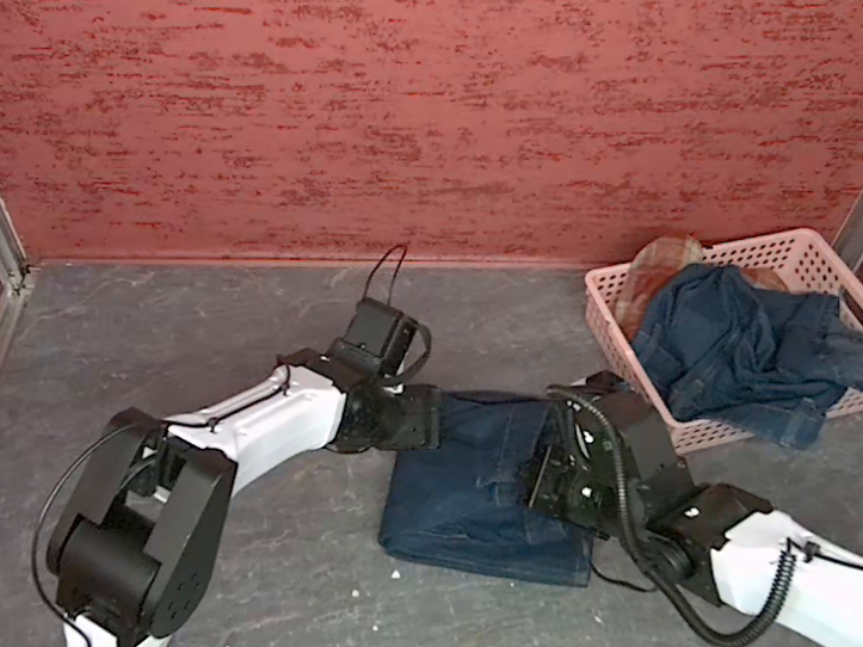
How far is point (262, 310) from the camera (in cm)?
119.5
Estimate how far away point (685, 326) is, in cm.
105.3
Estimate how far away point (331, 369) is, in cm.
75.2
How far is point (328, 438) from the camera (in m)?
0.733
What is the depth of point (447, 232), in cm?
123.1
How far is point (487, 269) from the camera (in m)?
1.253
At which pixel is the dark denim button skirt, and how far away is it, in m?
(457, 498), 0.909 m
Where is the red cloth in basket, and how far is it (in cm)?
(663, 254), 111.0 cm
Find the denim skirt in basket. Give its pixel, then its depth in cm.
(720, 344), 104.0 cm
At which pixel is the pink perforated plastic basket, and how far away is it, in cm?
(796, 262), 121.1 cm
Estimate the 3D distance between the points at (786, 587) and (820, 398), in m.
0.479
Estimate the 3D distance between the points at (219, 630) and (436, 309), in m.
0.524
